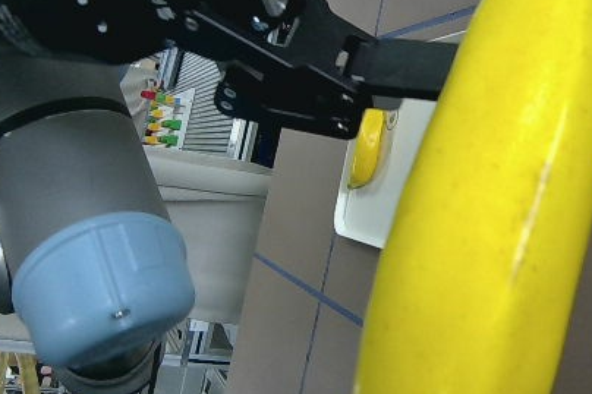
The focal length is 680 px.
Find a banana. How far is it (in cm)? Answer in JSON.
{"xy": [482, 258], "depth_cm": 12.6}
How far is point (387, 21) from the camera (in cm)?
101.7
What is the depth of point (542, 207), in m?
0.130
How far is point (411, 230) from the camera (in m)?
0.138
